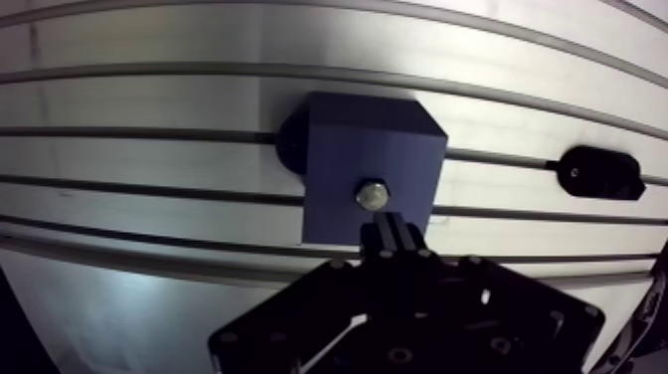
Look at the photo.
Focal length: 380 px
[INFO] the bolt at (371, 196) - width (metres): 0.016
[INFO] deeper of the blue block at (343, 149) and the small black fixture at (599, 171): small black fixture
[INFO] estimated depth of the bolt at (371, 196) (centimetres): 20.6
